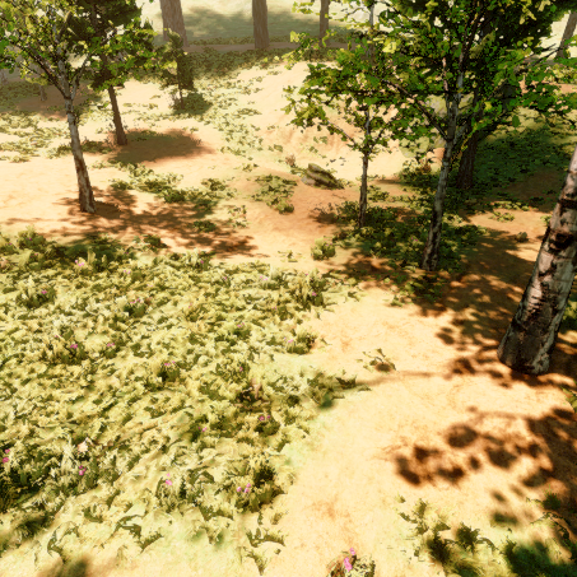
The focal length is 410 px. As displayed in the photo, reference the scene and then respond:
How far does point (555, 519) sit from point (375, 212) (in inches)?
405

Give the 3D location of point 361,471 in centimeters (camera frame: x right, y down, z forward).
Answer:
(95, 240, 530)

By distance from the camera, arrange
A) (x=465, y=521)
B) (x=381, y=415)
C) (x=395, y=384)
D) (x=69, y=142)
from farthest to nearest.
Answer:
1. (x=69, y=142)
2. (x=395, y=384)
3. (x=381, y=415)
4. (x=465, y=521)

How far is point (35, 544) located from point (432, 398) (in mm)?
5557

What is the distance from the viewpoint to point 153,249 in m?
11.4

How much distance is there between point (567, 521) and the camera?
4.95m

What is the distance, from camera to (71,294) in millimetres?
8959

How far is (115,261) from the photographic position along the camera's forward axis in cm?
1058

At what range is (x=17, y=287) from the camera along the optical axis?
9.11m

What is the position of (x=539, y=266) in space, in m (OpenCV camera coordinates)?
(4.03, -0.35, 6.42)

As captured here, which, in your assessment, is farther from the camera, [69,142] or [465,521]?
[69,142]

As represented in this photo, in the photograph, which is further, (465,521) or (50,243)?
(50,243)

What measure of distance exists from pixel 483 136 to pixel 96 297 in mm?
18440

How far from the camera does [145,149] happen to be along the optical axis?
1842cm

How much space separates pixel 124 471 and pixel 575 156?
7.47m

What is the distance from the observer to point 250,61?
25951 mm

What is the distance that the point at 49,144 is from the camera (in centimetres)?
1868

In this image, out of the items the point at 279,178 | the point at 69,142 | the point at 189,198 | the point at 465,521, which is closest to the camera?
the point at 465,521

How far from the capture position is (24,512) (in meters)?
4.71

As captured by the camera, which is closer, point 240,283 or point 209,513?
point 209,513

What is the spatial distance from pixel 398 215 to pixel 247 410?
9753 millimetres

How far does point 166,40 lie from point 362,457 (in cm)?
3906

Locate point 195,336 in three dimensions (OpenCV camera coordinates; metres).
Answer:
(-1.76, 0.92, 7.83)
